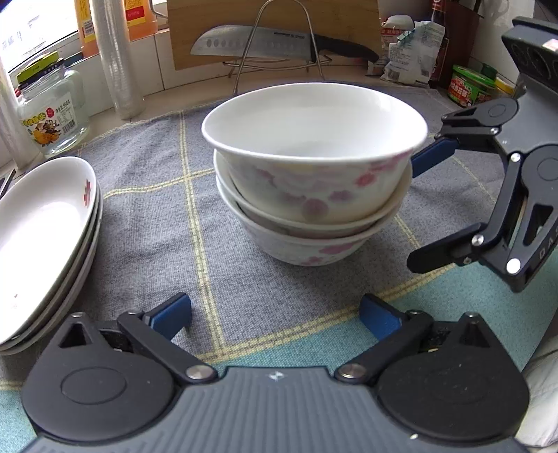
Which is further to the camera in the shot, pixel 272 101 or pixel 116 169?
pixel 116 169

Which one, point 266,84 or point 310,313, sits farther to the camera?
point 266,84

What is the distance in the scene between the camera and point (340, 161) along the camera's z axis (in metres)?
0.078

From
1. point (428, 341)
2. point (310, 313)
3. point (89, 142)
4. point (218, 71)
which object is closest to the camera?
point (428, 341)

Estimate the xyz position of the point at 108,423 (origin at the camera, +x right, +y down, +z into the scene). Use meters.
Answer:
(-0.033, 0.038, 0.033)

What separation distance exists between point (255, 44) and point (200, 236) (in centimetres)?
29.1

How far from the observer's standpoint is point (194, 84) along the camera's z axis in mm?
379

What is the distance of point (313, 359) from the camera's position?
0.434 feet

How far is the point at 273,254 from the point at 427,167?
158 millimetres

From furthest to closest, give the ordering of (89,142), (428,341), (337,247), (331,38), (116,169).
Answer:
(331,38)
(89,142)
(116,169)
(337,247)
(428,341)

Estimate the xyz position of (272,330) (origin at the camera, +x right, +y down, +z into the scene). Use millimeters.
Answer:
(-2, 56, 142)

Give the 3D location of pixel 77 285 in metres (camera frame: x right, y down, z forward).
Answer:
(-0.121, 0.031, 0.123)

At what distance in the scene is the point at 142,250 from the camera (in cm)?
17.1

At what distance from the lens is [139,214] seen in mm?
192

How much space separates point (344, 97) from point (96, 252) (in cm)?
21.1

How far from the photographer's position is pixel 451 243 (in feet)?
0.385

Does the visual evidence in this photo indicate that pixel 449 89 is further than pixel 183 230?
Yes

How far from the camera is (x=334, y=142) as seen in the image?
16.3cm

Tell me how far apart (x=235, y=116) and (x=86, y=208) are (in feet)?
0.451

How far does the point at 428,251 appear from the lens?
5.04 inches

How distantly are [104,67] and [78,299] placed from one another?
0.310 metres

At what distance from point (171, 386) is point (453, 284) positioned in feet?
0.622

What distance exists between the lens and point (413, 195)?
8.38 inches
